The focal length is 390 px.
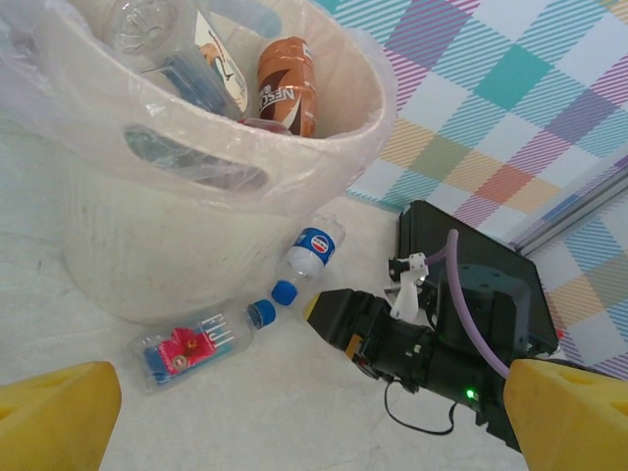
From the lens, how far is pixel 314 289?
560 millimetres

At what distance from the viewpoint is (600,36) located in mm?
564

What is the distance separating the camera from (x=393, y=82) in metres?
0.338

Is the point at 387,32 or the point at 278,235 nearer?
the point at 278,235

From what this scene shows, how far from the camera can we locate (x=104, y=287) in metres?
0.373

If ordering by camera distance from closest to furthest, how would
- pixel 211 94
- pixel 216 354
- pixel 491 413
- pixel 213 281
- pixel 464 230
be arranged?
1. pixel 211 94
2. pixel 491 413
3. pixel 213 281
4. pixel 216 354
5. pixel 464 230

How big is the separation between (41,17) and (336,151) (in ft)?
0.568

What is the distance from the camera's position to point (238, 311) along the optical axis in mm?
433

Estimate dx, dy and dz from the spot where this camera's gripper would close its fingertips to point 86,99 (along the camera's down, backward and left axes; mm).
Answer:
(-109, -112, 119)

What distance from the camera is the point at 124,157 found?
0.222 m

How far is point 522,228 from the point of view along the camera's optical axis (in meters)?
0.910

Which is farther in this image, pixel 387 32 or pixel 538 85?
pixel 538 85

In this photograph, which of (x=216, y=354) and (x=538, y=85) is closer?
(x=216, y=354)

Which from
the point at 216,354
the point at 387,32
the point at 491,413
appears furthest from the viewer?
the point at 387,32

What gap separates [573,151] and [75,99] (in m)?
0.834

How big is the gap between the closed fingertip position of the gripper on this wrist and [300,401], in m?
0.388

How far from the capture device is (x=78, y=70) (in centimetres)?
19.8

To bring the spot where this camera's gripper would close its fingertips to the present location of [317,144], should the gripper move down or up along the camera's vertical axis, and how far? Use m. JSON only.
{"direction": "up", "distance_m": 0.091}

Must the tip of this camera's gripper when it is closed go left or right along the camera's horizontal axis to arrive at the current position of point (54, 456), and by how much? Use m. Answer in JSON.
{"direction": "left", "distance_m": 0.048}

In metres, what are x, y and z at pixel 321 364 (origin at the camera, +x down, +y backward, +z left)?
(0.163, -0.491, -0.016)

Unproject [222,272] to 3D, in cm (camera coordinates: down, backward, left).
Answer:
(3.2, -35.0, 7.8)

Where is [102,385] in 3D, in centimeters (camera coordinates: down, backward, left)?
(3.3, -8.6, 4.6)

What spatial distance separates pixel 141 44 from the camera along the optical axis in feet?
0.758

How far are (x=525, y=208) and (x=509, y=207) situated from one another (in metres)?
0.040

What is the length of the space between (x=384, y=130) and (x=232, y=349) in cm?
27.6

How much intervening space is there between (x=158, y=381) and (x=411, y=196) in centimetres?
60.9

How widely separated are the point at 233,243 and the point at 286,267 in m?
0.252
